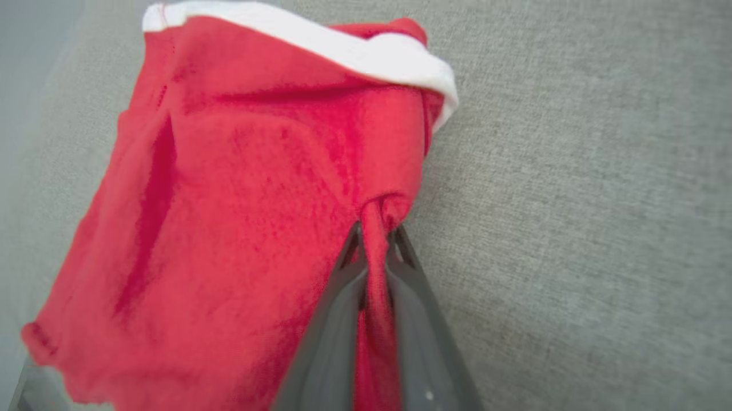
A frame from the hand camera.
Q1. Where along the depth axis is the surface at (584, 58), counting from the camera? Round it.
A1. 11 cm.

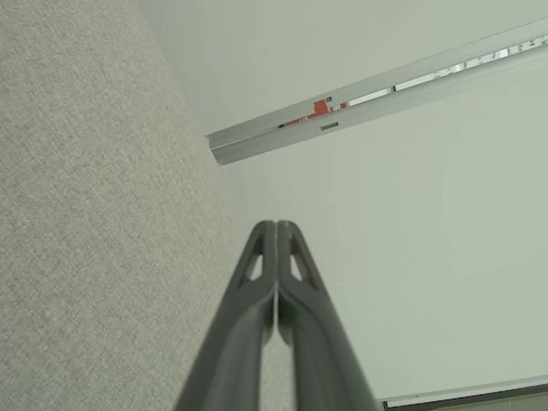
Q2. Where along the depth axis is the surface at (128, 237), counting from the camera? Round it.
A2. 24 cm.

